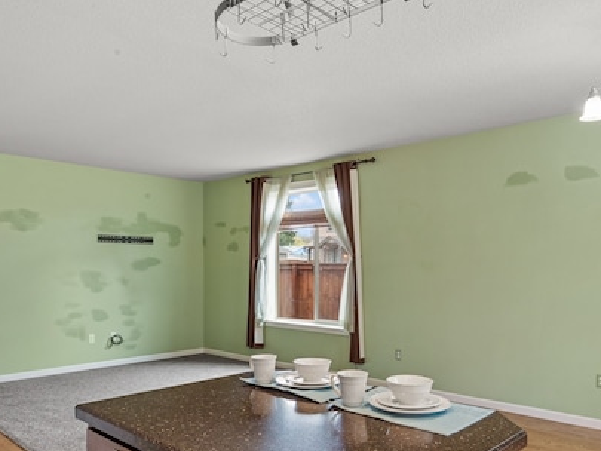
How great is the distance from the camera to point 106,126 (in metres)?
4.77

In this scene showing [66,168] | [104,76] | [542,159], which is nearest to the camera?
[104,76]

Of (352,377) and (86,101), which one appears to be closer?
(352,377)

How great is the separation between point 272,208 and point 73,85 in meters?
3.27

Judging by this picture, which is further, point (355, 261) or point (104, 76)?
point (355, 261)

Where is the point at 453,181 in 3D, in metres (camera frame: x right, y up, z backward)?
(1.48, 0.41, -4.96)

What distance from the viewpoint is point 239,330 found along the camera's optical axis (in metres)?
7.04

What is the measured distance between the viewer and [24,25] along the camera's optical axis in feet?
9.25

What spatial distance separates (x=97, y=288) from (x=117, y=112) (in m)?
3.01

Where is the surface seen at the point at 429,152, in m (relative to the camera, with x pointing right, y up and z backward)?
(1.29, 0.72, -5.16)

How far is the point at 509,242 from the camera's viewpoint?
4.53 meters

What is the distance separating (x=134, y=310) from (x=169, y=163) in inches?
80.5

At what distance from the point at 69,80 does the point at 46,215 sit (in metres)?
3.03

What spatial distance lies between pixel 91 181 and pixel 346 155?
3231mm

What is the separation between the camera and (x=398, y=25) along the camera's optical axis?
2812 mm

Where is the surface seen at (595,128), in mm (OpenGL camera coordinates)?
(2360, 768, -4107)

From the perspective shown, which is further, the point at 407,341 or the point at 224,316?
the point at 224,316

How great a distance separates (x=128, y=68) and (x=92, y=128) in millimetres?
1611

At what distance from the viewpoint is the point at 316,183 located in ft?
19.9

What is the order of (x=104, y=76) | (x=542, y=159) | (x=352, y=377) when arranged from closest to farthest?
1. (x=352, y=377)
2. (x=104, y=76)
3. (x=542, y=159)

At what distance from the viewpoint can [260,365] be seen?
186cm

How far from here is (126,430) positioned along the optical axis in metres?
1.38

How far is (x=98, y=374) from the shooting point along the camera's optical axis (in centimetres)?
604
